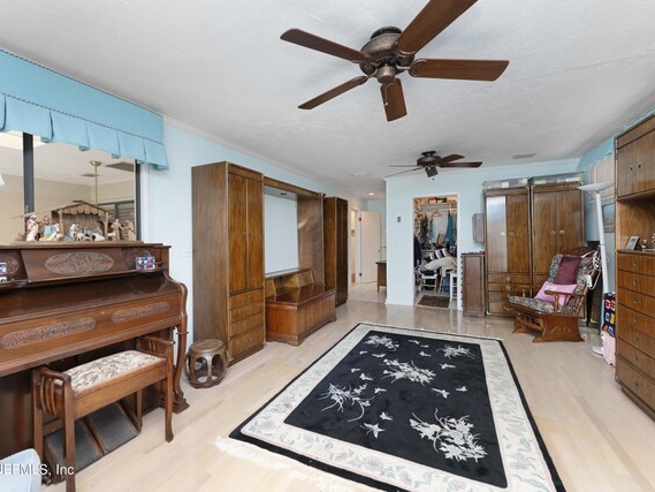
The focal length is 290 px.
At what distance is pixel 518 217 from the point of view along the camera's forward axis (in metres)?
4.79

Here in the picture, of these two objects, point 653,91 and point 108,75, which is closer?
point 108,75

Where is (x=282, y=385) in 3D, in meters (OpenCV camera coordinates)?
(-0.41, 1.26, 2.61)

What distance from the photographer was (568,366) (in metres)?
3.02

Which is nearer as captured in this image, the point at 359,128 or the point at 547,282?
the point at 359,128

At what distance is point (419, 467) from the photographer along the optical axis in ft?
5.54

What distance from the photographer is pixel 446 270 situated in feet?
22.3

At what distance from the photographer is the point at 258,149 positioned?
13.1 ft

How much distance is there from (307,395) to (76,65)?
301cm

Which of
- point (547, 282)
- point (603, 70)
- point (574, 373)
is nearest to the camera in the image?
point (603, 70)

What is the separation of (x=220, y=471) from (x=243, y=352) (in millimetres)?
1542

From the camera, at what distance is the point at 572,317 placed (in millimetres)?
3713

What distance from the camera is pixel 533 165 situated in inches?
202

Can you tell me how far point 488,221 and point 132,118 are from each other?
504 cm

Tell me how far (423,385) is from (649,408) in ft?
4.93

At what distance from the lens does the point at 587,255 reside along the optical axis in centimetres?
403

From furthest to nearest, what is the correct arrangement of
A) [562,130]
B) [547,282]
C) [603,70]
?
[547,282] > [562,130] > [603,70]

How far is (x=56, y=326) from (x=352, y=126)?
301 cm

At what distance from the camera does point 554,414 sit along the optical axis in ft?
7.32

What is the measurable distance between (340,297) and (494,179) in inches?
139

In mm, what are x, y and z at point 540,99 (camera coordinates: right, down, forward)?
(1926, -1328, 2748)

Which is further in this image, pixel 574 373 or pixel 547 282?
pixel 547 282

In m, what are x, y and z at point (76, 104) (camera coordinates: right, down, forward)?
(-1.91, -1.07, 2.13)
